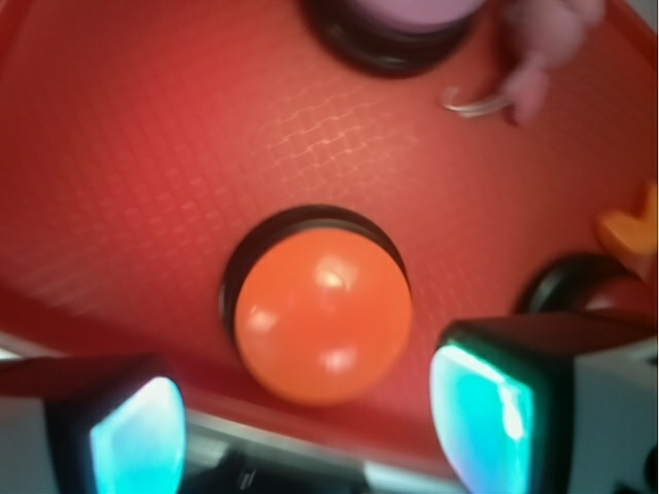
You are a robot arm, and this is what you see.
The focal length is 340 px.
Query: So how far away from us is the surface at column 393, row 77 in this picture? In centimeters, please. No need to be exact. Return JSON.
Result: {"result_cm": 16}
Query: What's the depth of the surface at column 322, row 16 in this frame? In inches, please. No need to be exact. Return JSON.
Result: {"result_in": 6}
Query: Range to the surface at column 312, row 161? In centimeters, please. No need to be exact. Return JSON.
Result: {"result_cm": 16}
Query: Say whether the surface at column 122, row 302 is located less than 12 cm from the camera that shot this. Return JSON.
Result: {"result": false}
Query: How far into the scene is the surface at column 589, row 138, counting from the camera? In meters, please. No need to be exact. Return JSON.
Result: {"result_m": 0.18}
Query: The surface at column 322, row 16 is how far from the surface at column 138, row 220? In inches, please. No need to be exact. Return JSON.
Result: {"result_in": 5}
